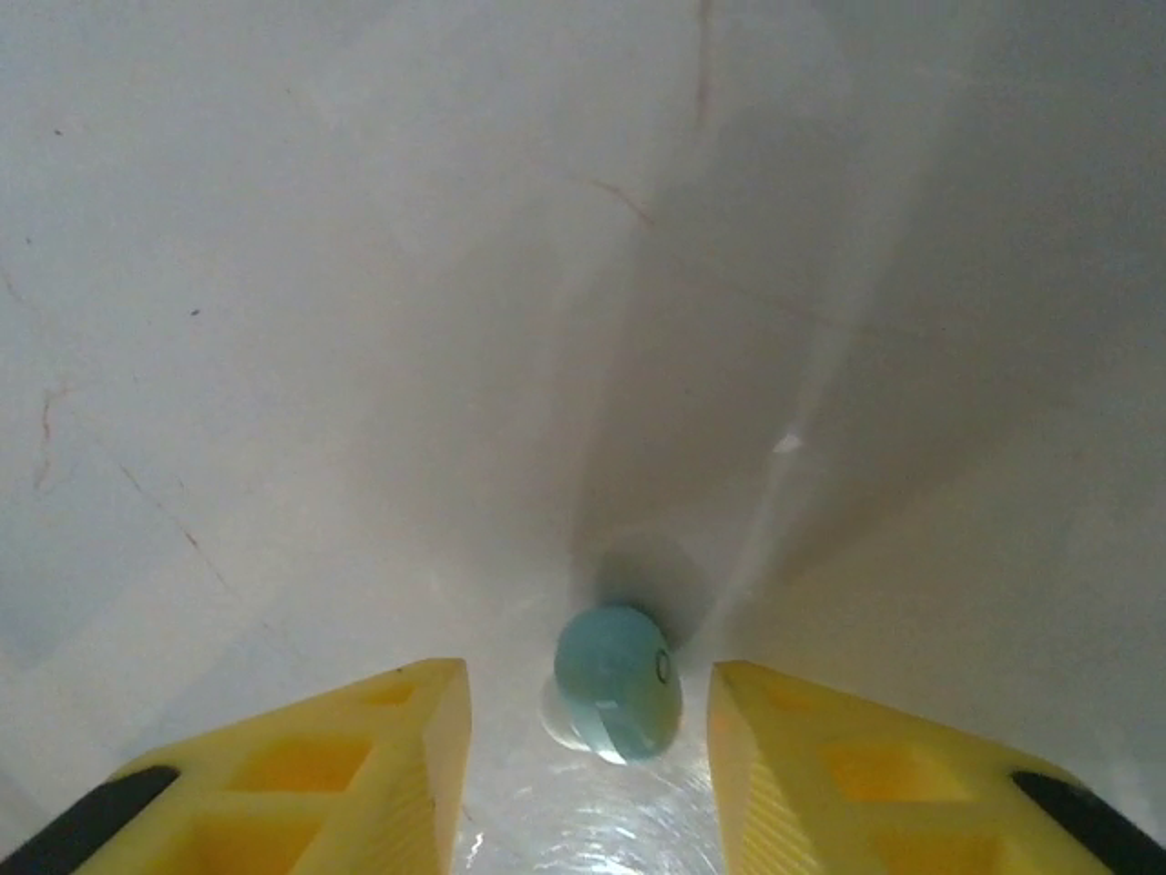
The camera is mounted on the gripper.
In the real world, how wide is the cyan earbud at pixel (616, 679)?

~1.7 centimeters

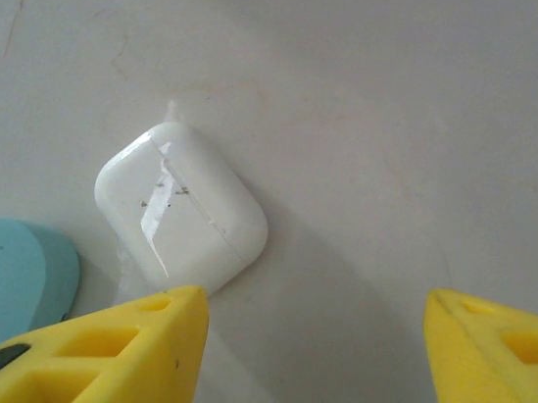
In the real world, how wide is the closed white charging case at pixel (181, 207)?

~4.4 centimeters

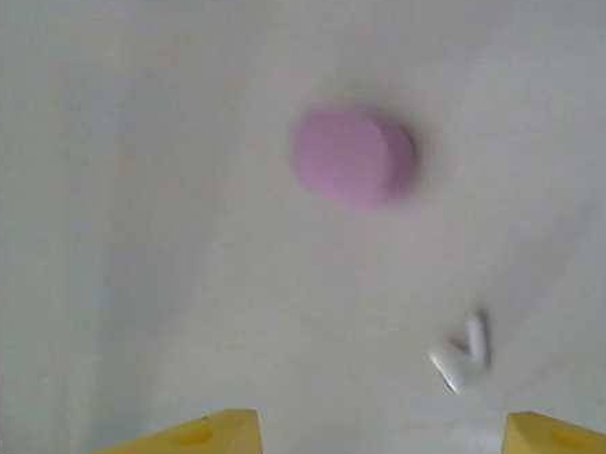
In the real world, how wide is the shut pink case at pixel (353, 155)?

~4.2 centimeters

